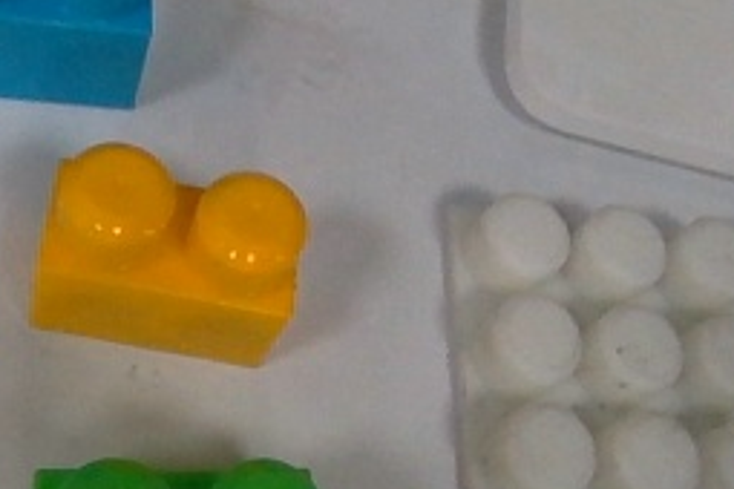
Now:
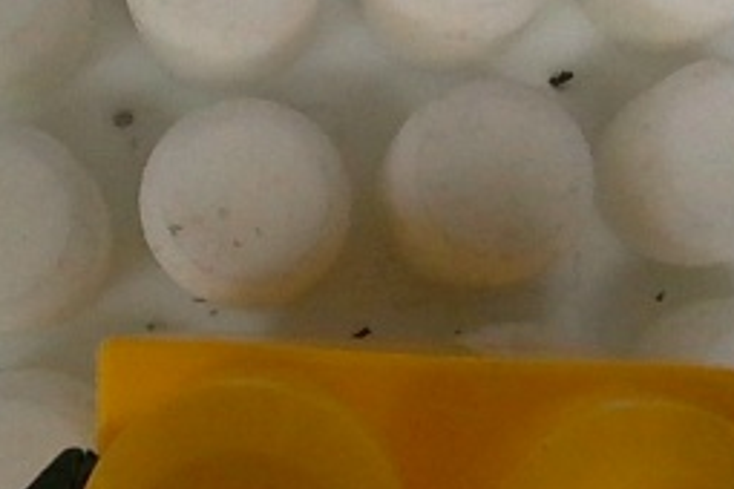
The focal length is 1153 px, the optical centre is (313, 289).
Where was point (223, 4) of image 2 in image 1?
[633, 262]
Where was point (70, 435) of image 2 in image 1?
[581, 429]
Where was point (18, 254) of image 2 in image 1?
[554, 349]
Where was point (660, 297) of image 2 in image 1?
out of view
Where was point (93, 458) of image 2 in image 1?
on the gripper
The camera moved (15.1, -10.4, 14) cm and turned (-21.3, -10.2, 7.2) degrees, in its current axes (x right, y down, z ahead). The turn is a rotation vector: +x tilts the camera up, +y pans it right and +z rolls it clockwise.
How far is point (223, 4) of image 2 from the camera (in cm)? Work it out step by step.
Match in image 1: (633, 262)
Lens distortion: small
With the camera's turn undone = (633, 262) rotated by (21.3, 10.2, -7.2) degrees = (876, -275)
Disparity in x = 876 − 223 = 653 px
Pixels from centre = 876 − 313 = 563 px
Depth = (focal length × move right − pixels from centre × move ahead) / disparity = (1153 × 15.1 − 563 × 14) / 653 = (17410.3 − 7882) / 653 = 9528.3 / 653 = 14.6 cm
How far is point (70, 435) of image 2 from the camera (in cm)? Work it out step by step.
Match in image 1: (581, 429)
Lens distortion: small
With the camera's turn undone = (581, 429) rotated by (21.3, 10.2, -7.2) degrees = (812, -64)
Disparity in x = 812 − 70 = 742 px
Pixels from centre = 812 − 313 = 499 px
Depth = (focal length × move right − pixels from centre × move ahead) / disparity = (1153 × 15.1 − 499 × 14) / 742 = (17410.3 − 6986) / 742 = 10424.3 / 742 = 14.0 cm
